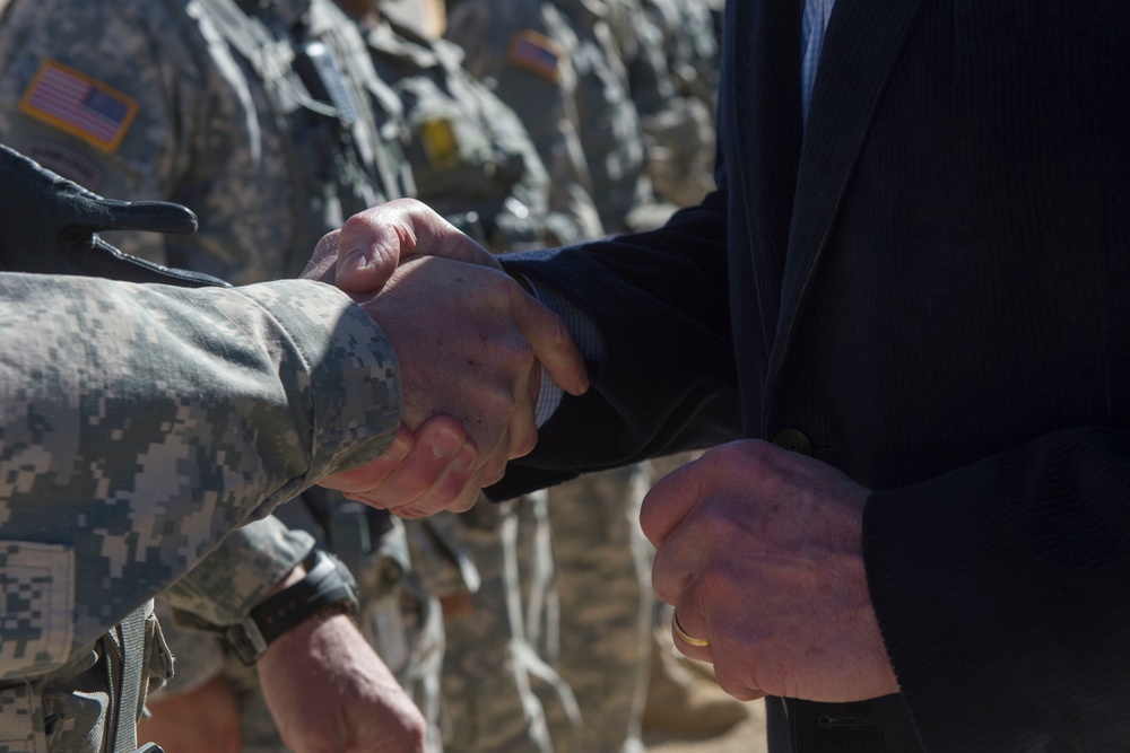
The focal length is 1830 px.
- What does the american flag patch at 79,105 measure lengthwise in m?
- Estimated 0.08 meters.
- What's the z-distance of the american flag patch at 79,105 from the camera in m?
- Roughly 1.32 meters.
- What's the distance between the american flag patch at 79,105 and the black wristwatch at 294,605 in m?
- Approximately 0.42 meters.
